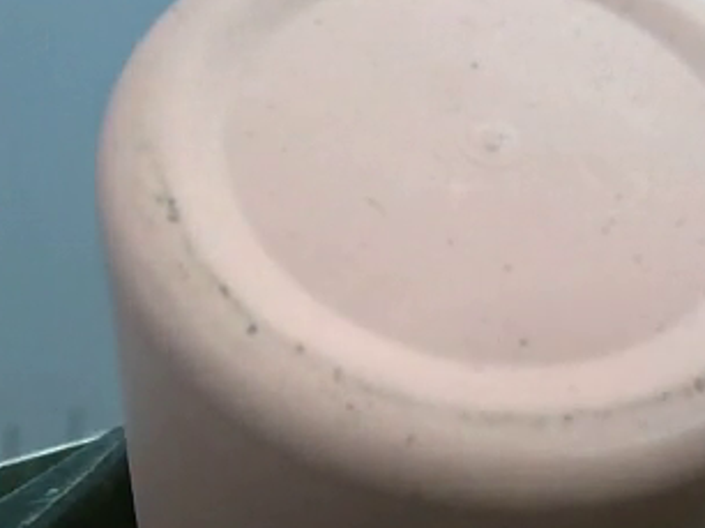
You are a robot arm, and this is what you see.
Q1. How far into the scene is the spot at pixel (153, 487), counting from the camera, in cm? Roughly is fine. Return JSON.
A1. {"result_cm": 8}

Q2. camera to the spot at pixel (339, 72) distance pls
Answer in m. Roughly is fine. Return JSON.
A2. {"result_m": 0.08}

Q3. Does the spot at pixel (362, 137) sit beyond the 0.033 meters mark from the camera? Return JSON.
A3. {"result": true}

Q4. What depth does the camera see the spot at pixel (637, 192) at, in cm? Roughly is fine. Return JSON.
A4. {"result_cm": 7}

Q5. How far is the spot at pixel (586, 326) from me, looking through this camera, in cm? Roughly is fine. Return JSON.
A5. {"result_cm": 6}

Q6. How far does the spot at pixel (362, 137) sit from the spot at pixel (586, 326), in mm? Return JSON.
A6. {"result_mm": 23}

